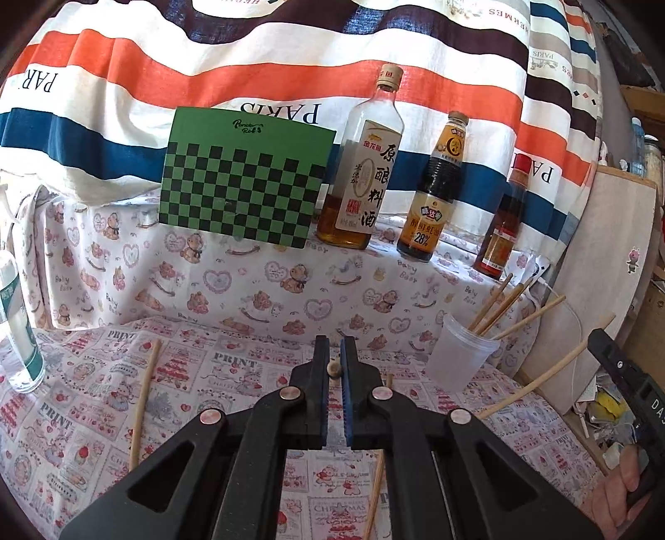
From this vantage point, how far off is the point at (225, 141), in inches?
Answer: I'd say 8.4 inches.
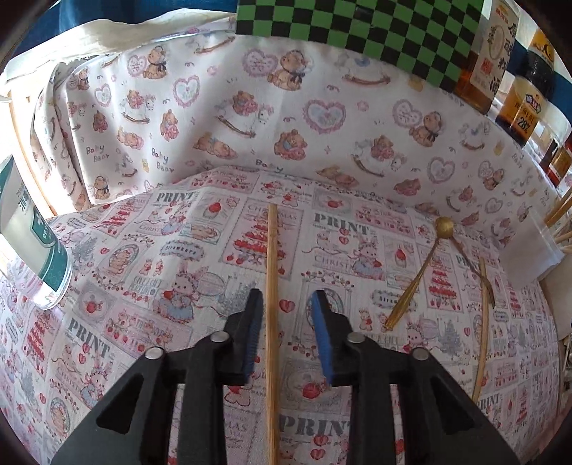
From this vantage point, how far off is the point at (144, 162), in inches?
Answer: I'd say 9.0 inches.
